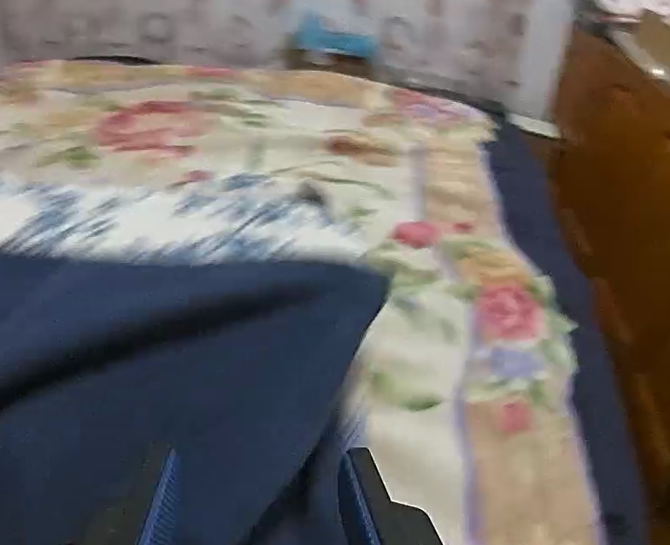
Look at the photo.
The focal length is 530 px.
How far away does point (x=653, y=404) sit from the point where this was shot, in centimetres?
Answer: 111.7 cm.
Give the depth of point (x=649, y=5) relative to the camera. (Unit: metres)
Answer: 1.370 m.
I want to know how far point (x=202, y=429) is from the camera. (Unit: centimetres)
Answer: 18.8 cm.
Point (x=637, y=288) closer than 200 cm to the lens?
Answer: Yep.
